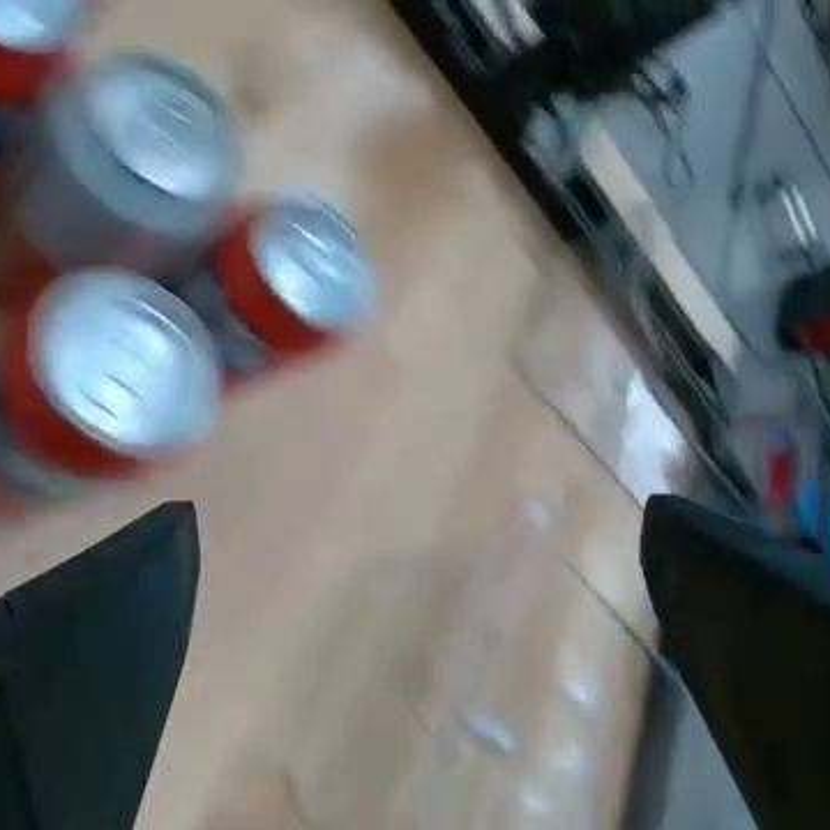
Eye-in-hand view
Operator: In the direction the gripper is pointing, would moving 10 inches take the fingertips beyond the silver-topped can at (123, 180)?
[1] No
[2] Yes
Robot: 2
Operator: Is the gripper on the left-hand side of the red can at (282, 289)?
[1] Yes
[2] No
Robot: 2
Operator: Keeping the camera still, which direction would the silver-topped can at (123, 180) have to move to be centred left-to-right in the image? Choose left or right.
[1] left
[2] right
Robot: 2
